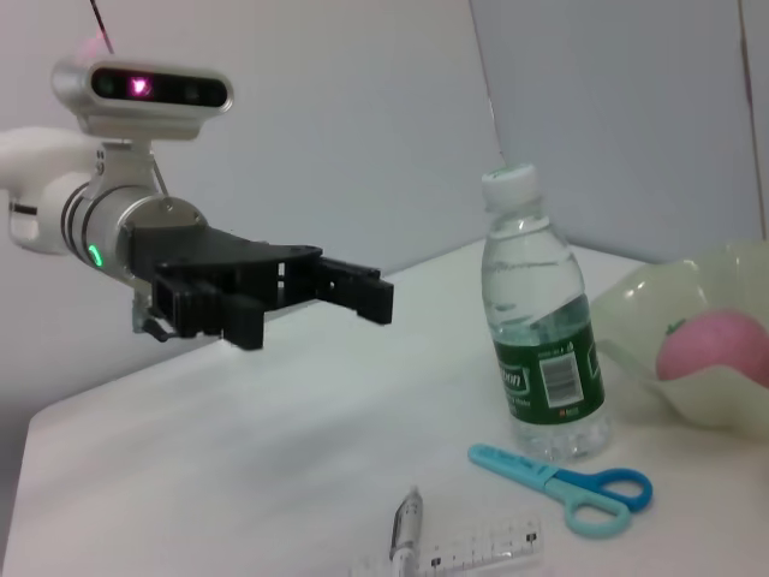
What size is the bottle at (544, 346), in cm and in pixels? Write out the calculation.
Real size ≈ 17.5 cm
Opposite edges: (508, 171), (568, 457)
Size in pixels = sqrt((568 - 508)^2 + (457 - 171)^2) = 292 px
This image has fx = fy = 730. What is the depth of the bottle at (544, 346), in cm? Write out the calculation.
Distance from the camera = focal length * real size / size in pixels = 730 * 17.5 / 292 = 43.8 cm
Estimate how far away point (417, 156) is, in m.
0.891
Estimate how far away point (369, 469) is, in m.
0.496
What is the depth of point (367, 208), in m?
0.882
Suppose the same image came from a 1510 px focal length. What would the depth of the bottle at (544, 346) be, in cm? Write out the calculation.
Distance from the camera = focal length * real size / size in pixels = 1510 * 17.5 / 292 = 90.5 cm
